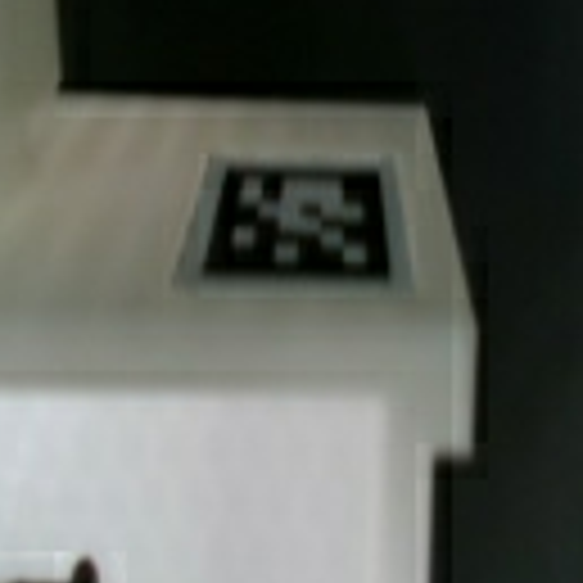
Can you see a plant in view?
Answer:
No
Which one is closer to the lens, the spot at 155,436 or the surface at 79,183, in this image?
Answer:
surface at 79,183
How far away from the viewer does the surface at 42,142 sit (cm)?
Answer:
10.0
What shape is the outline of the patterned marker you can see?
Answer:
Square, seen at an angle
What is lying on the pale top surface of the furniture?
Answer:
A black-and-grey patterned marker
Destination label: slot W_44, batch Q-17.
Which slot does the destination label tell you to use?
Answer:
The label says slot W_44.
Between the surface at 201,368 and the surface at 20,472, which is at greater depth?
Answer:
surface at 20,472
